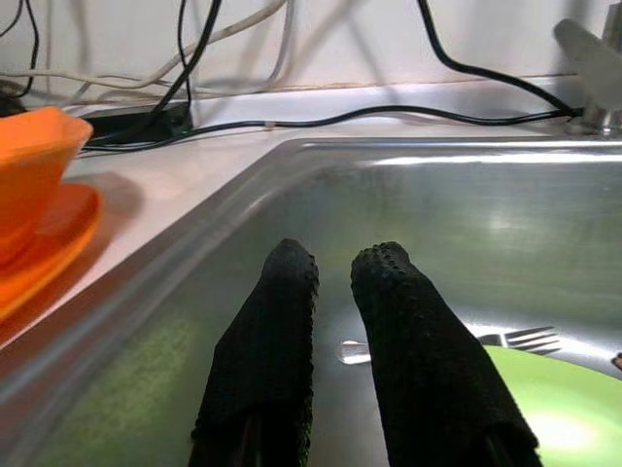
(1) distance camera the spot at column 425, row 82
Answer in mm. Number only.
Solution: 384
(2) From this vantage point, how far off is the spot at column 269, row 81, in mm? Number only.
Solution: 433
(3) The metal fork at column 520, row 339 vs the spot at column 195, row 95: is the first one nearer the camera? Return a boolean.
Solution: True
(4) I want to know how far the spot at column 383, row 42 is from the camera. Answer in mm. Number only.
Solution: 378
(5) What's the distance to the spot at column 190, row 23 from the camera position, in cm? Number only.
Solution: 42.1
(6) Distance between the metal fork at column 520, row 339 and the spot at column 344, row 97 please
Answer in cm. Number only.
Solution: 28.4
